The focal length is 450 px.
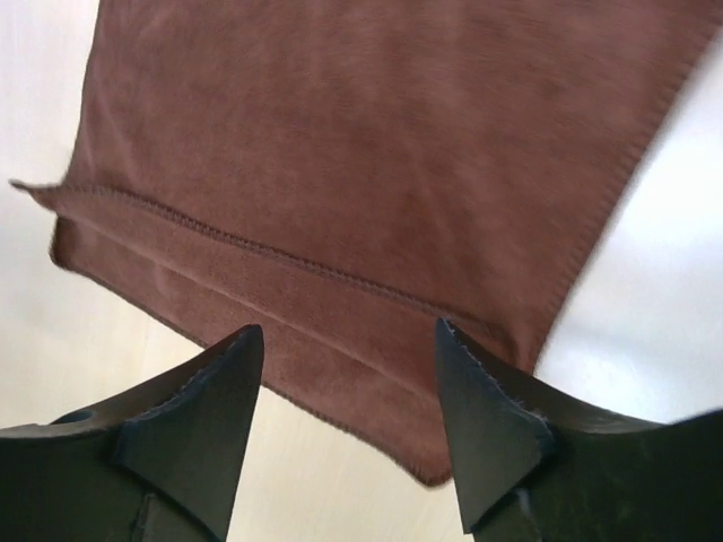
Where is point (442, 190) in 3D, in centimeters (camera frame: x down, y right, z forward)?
(-3.8, 3.6, 20.4)

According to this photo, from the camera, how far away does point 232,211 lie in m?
0.245

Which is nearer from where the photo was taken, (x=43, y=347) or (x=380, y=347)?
(x=380, y=347)

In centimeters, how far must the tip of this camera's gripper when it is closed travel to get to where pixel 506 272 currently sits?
9.1

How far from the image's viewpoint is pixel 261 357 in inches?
5.83

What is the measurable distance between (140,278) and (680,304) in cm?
28.9

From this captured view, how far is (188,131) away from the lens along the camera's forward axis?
245 mm

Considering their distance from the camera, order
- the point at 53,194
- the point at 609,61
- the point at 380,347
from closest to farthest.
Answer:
1. the point at 609,61
2. the point at 380,347
3. the point at 53,194

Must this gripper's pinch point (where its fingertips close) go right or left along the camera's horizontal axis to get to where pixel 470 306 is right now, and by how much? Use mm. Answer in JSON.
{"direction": "right", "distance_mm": 55}

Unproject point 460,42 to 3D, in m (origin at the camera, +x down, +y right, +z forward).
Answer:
(-0.099, 0.041, 0.190)

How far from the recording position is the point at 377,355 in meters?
0.230

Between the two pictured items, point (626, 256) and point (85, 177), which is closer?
point (626, 256)

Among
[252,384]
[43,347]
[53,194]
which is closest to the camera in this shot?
[252,384]

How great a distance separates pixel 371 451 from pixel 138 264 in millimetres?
181

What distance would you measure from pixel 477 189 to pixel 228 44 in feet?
0.481

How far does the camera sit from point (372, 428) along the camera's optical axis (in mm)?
246

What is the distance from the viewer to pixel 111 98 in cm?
25.9

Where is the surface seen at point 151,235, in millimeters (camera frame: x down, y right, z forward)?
(-22, -122, 255)

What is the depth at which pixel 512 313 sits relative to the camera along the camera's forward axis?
0.205 m

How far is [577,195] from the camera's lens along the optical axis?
18.7 cm

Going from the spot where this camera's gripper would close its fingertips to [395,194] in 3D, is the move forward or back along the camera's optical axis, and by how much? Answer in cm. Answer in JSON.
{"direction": "forward", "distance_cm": 6.4}

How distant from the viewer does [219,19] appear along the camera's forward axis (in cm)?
22.6

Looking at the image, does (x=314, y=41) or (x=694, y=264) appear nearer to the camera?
(x=694, y=264)

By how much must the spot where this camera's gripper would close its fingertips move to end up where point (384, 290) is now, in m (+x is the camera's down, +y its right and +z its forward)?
(-0.011, 0.016, 0.075)

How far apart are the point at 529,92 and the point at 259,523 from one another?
29.7cm

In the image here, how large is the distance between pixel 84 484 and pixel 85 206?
0.253 metres
